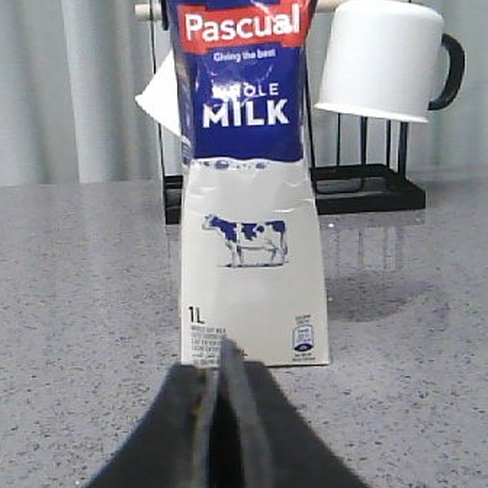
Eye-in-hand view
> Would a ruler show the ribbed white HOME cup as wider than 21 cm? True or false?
False.
